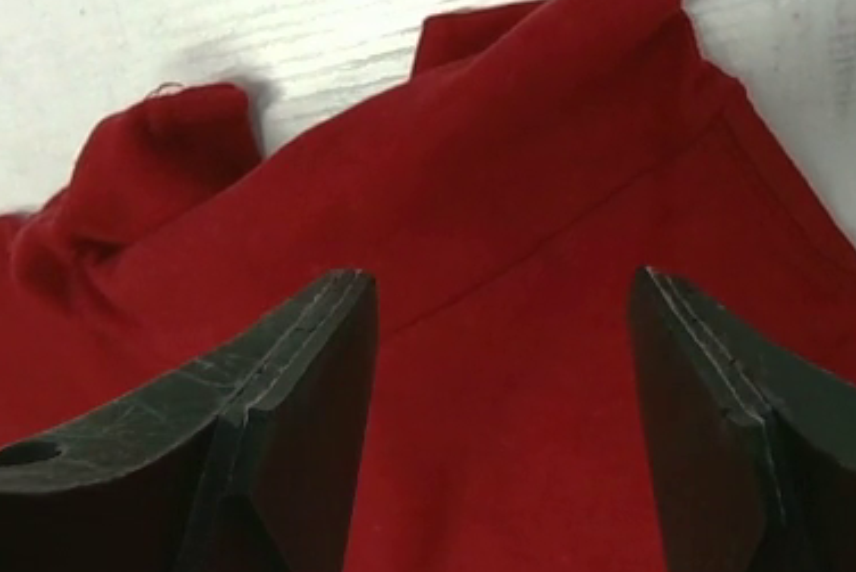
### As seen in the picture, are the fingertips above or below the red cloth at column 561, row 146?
The fingertips appear below the red cloth at column 561, row 146 in the picture.

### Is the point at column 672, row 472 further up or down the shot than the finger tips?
The point at column 672, row 472 is further down in the shot.

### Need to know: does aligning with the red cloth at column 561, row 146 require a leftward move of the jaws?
No

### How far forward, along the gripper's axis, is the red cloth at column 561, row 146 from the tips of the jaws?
48 mm along the approach axis.

